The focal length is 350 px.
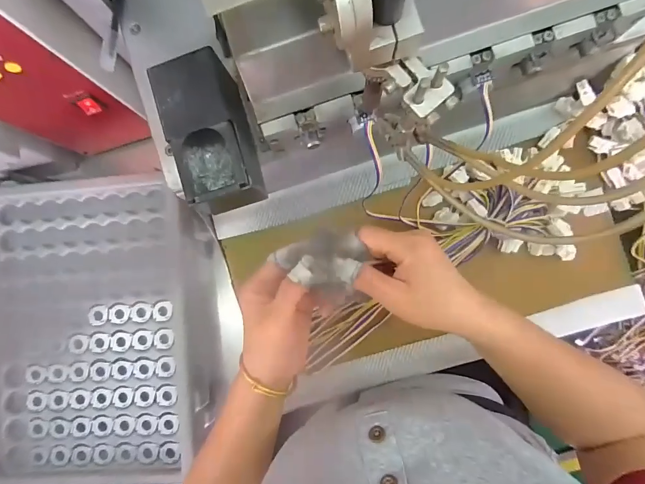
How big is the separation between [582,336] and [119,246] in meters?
0.633

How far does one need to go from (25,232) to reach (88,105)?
213 mm

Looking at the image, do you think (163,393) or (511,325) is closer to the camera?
(511,325)

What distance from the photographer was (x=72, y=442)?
43.0 cm

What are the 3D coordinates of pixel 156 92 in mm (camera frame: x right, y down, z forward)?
(-129, -115, 270)

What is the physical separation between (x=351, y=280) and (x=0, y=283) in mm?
503

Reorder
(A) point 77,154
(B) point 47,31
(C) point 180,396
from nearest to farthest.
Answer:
(B) point 47,31
(C) point 180,396
(A) point 77,154

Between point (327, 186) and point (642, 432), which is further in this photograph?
point (327, 186)

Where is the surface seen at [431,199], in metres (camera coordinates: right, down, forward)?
(0.129, -0.050, 0.420)

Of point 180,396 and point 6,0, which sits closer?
point 6,0

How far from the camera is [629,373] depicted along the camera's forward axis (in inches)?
18.36

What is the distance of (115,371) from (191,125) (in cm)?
35.2

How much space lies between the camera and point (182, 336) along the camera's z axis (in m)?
0.429

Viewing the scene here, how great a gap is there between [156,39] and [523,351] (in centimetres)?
43.2

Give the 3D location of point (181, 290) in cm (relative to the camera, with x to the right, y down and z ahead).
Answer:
(-18.1, 6.3, 43.8)

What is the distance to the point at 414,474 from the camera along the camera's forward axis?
0.719 ft

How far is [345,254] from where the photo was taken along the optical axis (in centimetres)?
26.4

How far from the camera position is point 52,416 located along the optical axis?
437 mm

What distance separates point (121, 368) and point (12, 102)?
12.72 inches

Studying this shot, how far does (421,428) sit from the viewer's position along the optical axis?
24.1 cm

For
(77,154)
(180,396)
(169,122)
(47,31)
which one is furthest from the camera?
(77,154)

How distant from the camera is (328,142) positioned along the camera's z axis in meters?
0.411

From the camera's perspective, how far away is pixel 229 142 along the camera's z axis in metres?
0.265
